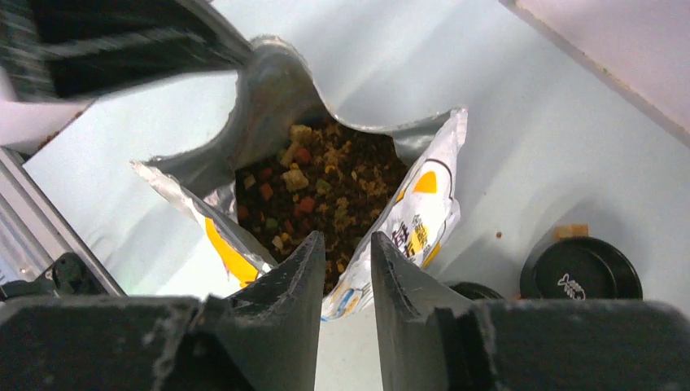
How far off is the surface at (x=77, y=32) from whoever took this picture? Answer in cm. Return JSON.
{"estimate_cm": 11.1}
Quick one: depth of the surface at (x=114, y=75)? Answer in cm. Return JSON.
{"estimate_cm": 12.7}
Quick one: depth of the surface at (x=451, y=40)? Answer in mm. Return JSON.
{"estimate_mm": 537}
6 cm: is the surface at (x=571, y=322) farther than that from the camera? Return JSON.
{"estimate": false}
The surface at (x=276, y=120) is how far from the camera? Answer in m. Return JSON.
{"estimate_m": 0.323}
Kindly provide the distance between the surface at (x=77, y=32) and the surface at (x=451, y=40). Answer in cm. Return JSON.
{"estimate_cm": 52.6}
